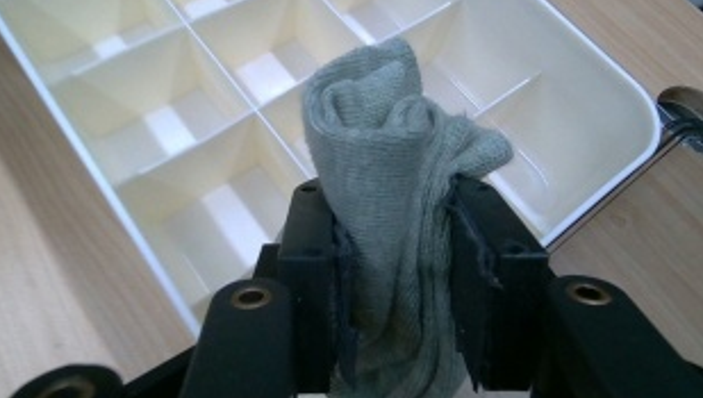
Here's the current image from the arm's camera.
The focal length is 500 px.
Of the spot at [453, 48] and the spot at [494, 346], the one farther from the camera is the spot at [453, 48].
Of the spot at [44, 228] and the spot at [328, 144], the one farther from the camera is the spot at [44, 228].
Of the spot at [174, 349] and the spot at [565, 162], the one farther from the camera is the spot at [565, 162].
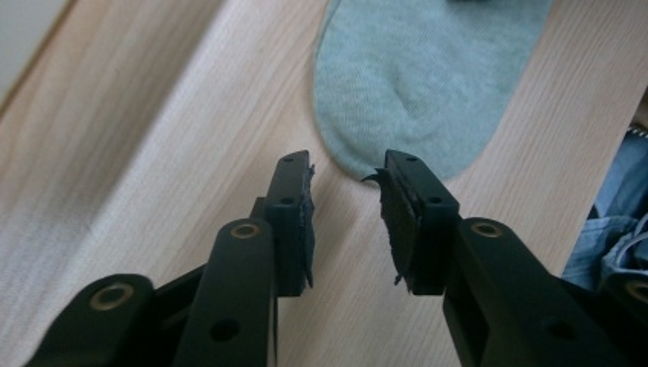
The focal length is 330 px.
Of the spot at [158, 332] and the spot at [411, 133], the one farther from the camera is the spot at [411, 133].
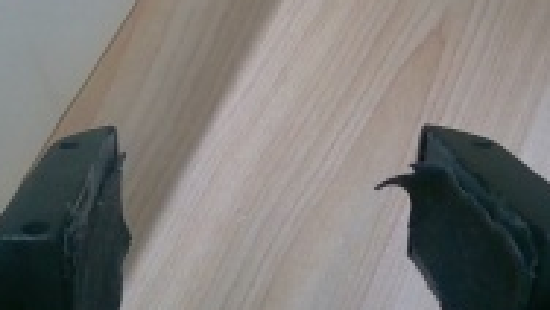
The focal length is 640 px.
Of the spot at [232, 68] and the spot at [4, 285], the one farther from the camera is the spot at [232, 68].
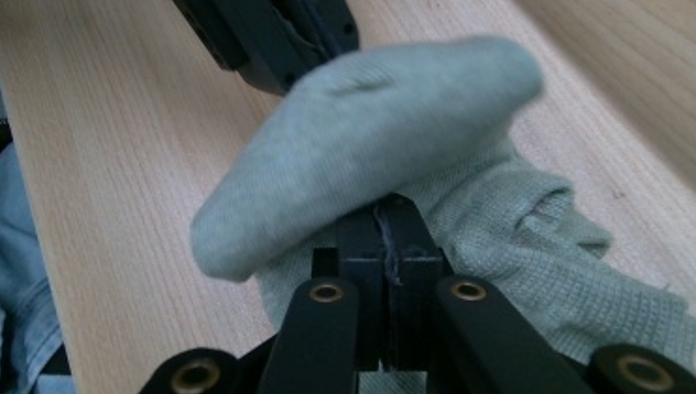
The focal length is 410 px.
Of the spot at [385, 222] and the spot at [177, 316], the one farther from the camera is the spot at [177, 316].
